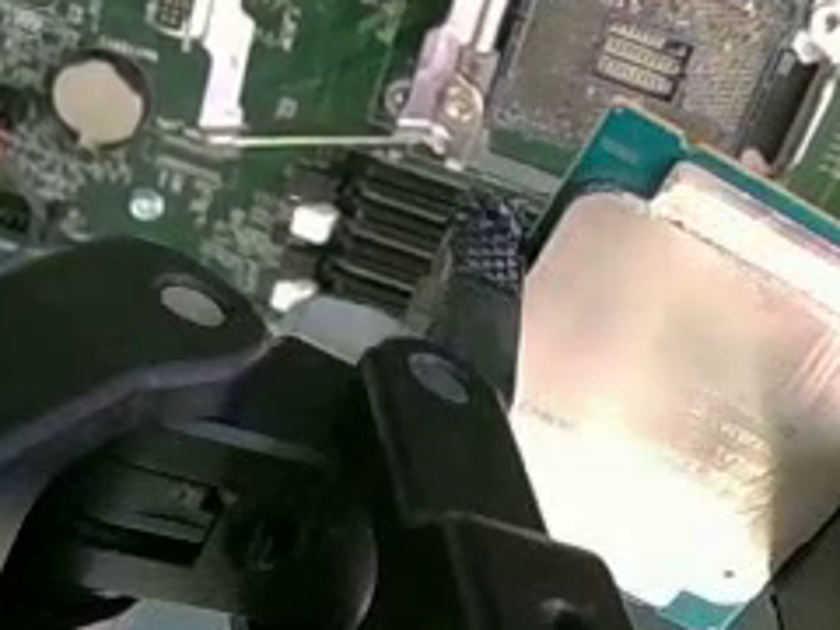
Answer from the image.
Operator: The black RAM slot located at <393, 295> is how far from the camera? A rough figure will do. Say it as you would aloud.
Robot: thirty-four centimetres
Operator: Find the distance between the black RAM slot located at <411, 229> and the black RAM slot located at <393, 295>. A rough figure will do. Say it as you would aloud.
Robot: two centimetres
